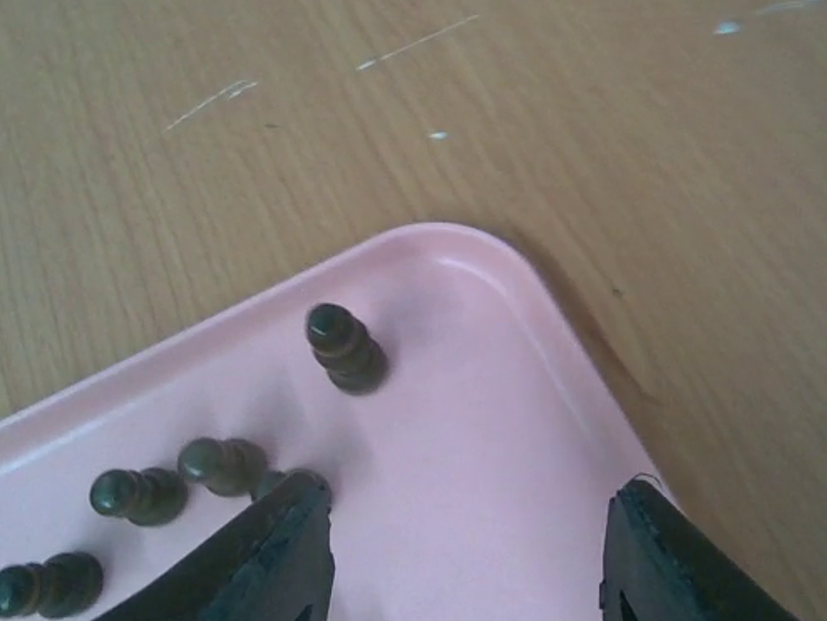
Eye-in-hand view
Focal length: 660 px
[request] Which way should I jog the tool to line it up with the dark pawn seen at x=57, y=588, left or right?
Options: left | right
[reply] left
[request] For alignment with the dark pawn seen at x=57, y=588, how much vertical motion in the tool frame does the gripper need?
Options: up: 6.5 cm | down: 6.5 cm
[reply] down: 6.5 cm
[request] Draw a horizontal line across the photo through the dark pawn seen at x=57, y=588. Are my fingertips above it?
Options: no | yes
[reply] yes
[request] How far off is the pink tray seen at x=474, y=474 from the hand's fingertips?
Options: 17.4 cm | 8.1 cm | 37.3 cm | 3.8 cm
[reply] 8.1 cm
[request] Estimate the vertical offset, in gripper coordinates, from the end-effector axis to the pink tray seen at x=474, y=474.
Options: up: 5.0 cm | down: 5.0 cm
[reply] down: 5.0 cm
